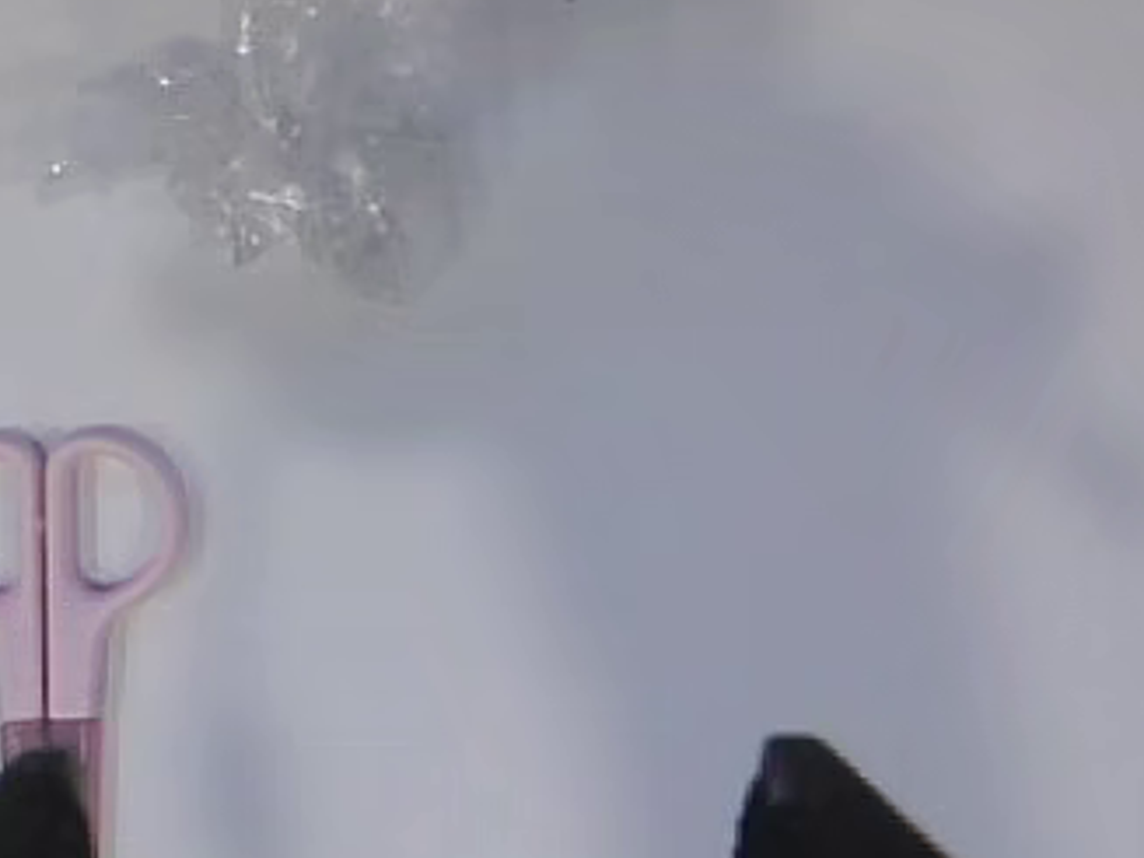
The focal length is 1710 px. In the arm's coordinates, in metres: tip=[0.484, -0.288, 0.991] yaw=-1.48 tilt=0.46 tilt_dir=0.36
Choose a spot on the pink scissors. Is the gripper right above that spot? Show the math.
Pink scissors: pixel (50, 618)
Where the gripper would land: (525, 580)
Offset right in the image ≈ -0.091 m
Offset up in the image ≈ -0.007 m
Image right, in the arm's axes = (cos(yaw), sin(yaw)) = (cos(-1.48), sin(-1.48)) = (0.091, -0.996)
Image up, in the arm's axes = (-sin(yaw), cos(yaw)) = (0.996, 0.091)
Move = offset right · image right + offset up · image up = -0.091 · (0.091, -0.996) + (-0.007) · (0.996, 0.091) = (-0.015, 0.090) m
Target = tip + move = (0.484, -0.288) + (-0.015, 0.090) = (0.469, -0.198) m
Length of the move = √((-0.015)² + 0.090²) = 0.091 m
Lined up (within 0.02 m)? 0.091 ≥ 0.02, so no
